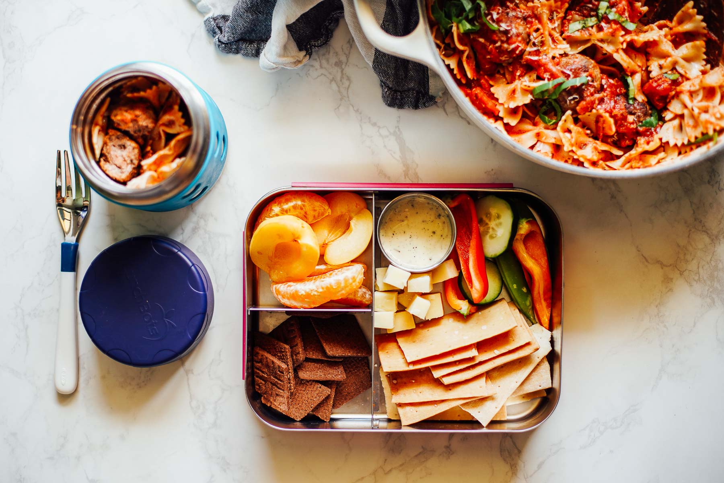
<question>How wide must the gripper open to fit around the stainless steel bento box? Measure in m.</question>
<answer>0.209 m</answer>
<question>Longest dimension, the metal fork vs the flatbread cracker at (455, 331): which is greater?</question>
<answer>the metal fork</answer>
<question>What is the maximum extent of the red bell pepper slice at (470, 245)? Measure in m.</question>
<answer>0.068 m</answer>
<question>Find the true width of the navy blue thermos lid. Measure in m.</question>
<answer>0.088 m</answer>
